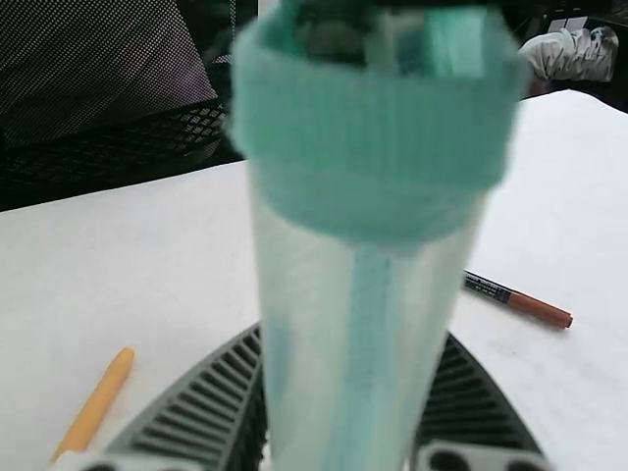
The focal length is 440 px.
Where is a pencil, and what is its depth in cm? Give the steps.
Position in the image: (83, 427)
Endpoints: (70, 449), (131, 350)
Size in pixels = sqrt((131 - 70)^2 + (449 - 350)^2) = 116 px
Real size ≈ 6.2 cm
Depth = focal length * real size / size in pixels = 440 * 6.2 / 116 = 23.5 cm
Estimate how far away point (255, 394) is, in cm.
9.6
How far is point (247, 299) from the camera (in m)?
0.322
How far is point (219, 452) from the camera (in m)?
0.078
